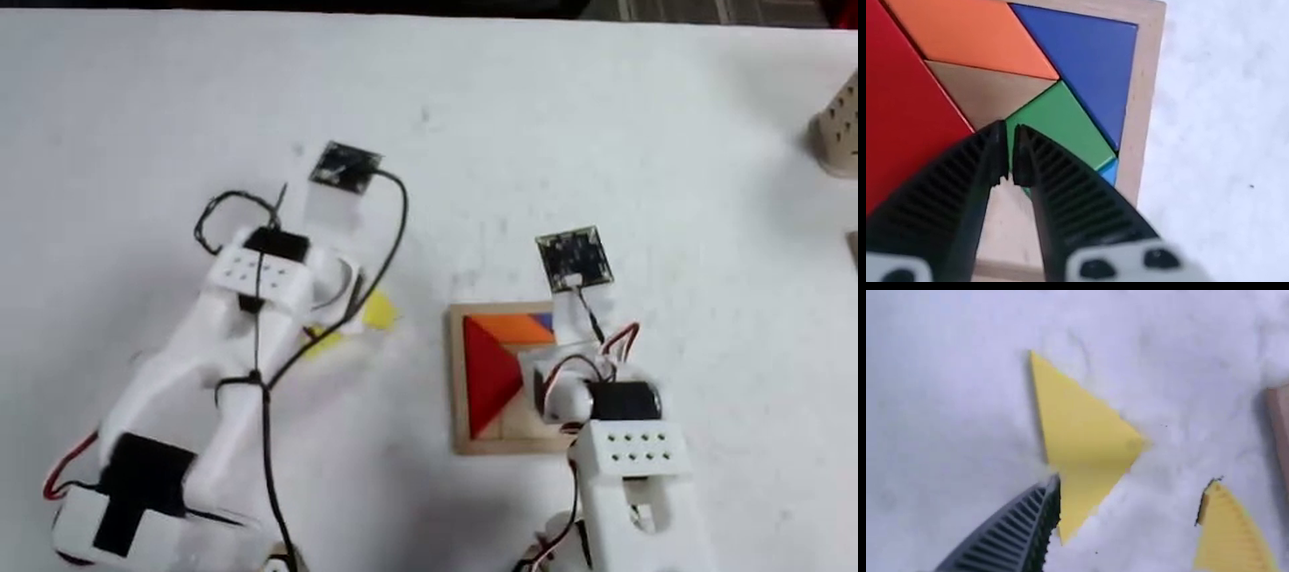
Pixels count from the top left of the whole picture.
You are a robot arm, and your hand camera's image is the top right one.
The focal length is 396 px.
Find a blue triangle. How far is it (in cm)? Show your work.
Position in the image: (1089, 60)
Edges: (1061, 79), (1136, 25)
Apparent size = √((1136 − 1061)² + (79 − 25)²) = 92 px
Actual size ≈ 3.3 cm
Distance from the camera = focal length × actual size ÷ apparent size = 396 × 3.3 ÷ 92 = 14.2 cm
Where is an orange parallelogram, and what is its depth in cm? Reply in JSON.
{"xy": [962, 29], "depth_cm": 14.3}
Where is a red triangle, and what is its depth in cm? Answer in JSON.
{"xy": [892, 117], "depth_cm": 14.3}
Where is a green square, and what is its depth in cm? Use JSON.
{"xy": [1059, 129], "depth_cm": 14.3}
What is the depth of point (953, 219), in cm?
9.1
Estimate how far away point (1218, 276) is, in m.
0.150
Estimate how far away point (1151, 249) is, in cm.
7.9
